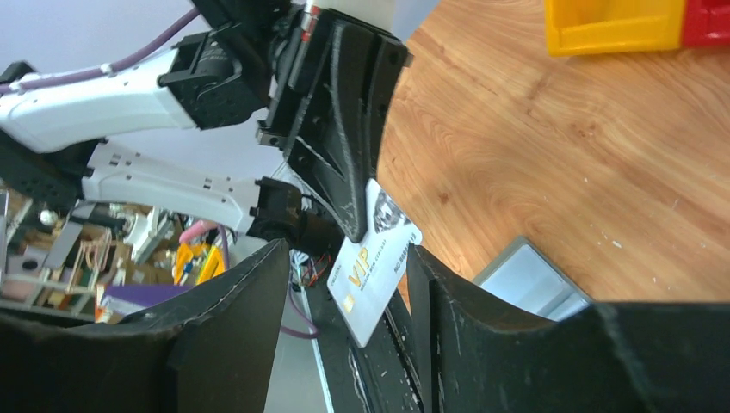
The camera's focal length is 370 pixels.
- Where does the yellow bin near 591,26 sit laterally compared with the fingertips in meters?
- Right 0.232 meters.
- How far is the card near 368,270 laterally from where the fingertips are in meters?
- Right 0.010 meters.
- quick check: the red bin near 706,32 left or right of the tool tip
- Right.
